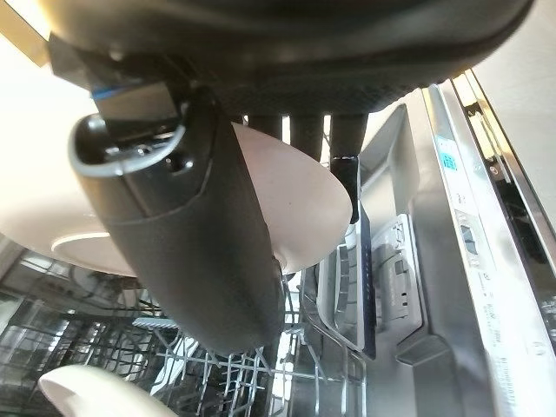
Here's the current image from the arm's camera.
<question>Which is nearest the camera out of point (69, 197) and point (210, 268)?</question>
<answer>Point (210, 268).</answer>
<question>From this vantage point, how far off is point (324, 225)? Measure in millimeters.</question>
<answer>About 115 mm.</answer>
<question>How far does point (38, 243) lie from the point of view of this shot? Measure in millimeters.</question>
<answer>About 118 mm.</answer>
<question>Check which of point (462, 200) and point (508, 261) is farther from the camera.</question>
<answer>Point (462, 200).</answer>
<question>How far away does point (184, 95) sit from the point where this was shot? Measure in millimeters.</question>
<answer>About 48 mm.</answer>
<question>Checking: how far is point (184, 95) from point (508, 261)? Measure in millimeters.</question>
<answer>About 248 mm.</answer>
